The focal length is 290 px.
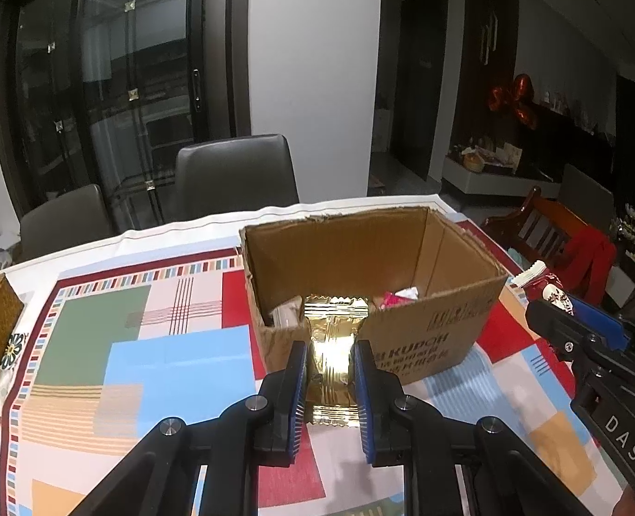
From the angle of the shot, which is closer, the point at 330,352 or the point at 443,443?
the point at 443,443

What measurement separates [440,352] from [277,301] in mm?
204

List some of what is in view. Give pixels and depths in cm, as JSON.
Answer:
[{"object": "open corrugated cardboard box", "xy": [426, 342], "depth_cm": 24.2}, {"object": "patterned bench", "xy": [171, 360], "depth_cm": 32.3}, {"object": "crinkled gold foil packet", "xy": [334, 356], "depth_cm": 11.1}]

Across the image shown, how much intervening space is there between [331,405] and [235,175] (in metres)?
0.845

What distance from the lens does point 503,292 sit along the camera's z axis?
0.422 metres

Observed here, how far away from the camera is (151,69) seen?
0.971m

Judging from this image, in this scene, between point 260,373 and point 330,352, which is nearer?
point 330,352

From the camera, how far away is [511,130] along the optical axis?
2128mm

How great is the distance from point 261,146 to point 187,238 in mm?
427

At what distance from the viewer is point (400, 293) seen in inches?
15.52

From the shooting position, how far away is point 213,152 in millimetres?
813

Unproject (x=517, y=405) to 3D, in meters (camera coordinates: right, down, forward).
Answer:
(0.250, 0.181, 0.258)

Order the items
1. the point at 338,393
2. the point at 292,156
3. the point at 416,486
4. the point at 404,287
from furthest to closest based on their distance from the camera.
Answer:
the point at 292,156, the point at 404,287, the point at 338,393, the point at 416,486

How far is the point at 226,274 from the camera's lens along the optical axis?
463 mm

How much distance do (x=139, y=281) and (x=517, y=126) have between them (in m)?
3.032

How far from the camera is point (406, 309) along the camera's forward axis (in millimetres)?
202

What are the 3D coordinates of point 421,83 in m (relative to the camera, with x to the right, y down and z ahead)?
(1.074, -1.871, 2.486)

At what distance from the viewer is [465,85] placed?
6.217ft
